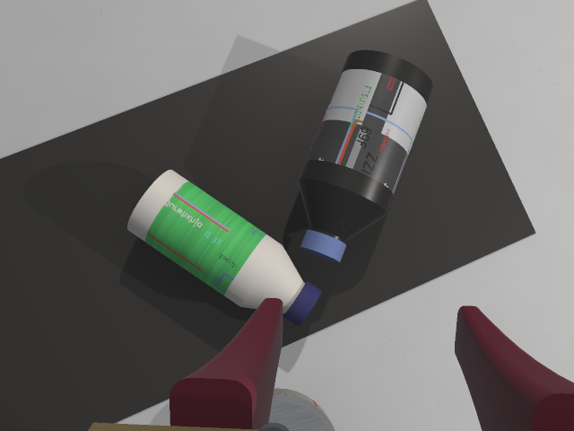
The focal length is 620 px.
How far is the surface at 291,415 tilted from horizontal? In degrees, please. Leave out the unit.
0
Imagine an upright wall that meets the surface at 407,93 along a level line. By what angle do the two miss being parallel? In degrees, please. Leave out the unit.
64
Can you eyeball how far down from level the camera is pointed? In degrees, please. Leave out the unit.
82
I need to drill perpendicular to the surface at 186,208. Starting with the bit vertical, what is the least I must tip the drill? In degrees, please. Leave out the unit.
18
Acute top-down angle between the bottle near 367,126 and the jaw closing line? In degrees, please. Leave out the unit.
71
